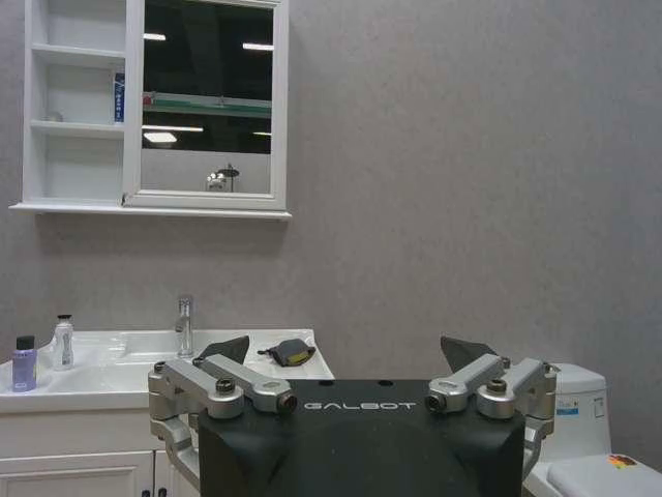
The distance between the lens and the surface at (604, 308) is 1.50 metres.
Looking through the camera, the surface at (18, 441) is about 0.80 metres away.
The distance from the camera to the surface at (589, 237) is 1.49 metres.
